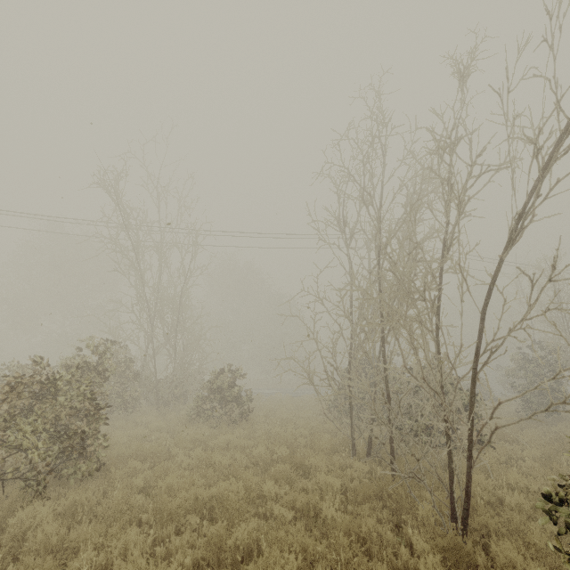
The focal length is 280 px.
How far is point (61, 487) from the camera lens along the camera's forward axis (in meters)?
6.45

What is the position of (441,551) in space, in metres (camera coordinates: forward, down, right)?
(4.21, 3.94, 2.31)

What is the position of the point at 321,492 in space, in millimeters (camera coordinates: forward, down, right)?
(6480, 4708, 840)

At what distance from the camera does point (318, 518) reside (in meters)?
5.56

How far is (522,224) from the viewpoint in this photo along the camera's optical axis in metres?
4.25

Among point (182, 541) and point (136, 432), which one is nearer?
point (182, 541)

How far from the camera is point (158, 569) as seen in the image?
375 centimetres

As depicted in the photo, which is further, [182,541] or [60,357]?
[60,357]

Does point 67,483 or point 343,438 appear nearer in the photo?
point 67,483

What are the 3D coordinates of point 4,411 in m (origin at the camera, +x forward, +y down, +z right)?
(6.06, 2.70, -5.98)

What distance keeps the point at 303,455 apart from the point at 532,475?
19.9 feet

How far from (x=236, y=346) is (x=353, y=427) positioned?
101ft

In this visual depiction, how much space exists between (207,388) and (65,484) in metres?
7.88

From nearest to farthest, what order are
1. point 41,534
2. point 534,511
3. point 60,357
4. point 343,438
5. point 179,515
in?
point 41,534
point 179,515
point 534,511
point 343,438
point 60,357

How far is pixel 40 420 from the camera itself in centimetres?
566

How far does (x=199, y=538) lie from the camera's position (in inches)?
186

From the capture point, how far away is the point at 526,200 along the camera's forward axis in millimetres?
4391

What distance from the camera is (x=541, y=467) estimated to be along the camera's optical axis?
8570 mm

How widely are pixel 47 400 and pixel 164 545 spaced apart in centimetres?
387

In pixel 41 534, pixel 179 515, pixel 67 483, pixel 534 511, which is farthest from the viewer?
pixel 67 483

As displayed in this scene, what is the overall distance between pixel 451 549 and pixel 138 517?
18.1 ft
